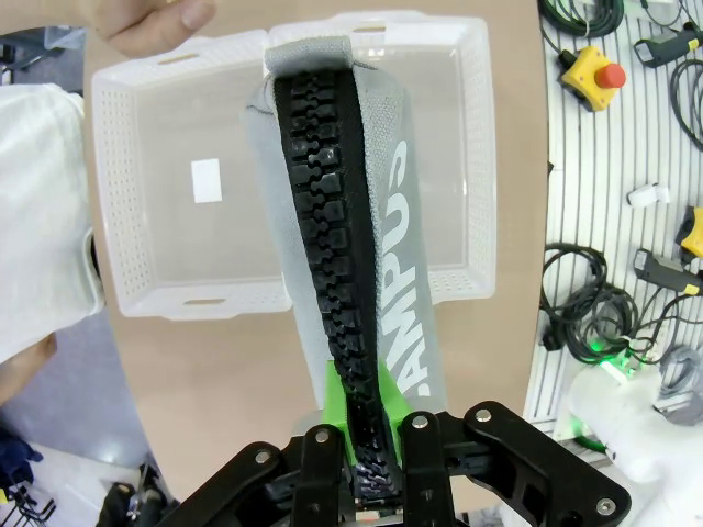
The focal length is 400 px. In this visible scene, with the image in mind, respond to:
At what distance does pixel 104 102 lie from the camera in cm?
36.5

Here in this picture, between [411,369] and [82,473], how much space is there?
8.644 feet

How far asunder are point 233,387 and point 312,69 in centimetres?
49.1

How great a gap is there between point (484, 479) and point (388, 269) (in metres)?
0.083

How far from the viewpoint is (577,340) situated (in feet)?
1.982

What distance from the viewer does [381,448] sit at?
0.122 m

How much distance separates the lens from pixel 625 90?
1.666 feet

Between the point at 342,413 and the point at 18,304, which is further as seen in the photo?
the point at 18,304

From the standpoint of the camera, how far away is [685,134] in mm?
517

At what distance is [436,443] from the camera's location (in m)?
0.095

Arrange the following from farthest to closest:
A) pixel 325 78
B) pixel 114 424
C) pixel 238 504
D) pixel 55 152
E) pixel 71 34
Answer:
pixel 114 424
pixel 71 34
pixel 55 152
pixel 325 78
pixel 238 504

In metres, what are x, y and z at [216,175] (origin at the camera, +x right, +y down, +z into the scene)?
(-0.161, -0.112, 0.444)

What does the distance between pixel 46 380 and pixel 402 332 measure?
2261 millimetres

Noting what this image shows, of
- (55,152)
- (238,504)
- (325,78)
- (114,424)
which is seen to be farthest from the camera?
(114,424)

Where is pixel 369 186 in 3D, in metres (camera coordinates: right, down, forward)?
(0.004, -0.023, 0.109)

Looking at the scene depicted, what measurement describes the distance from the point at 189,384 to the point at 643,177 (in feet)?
2.640

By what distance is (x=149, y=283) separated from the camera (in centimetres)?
46.9

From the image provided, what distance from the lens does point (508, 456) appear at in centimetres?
9.0

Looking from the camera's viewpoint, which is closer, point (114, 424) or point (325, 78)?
point (325, 78)

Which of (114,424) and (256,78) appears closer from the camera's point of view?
(256,78)

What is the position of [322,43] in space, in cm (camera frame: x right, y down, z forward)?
(-1.0, -7.4, 11.5)

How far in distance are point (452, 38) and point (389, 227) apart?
0.338 meters

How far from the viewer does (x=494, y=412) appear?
0.341ft
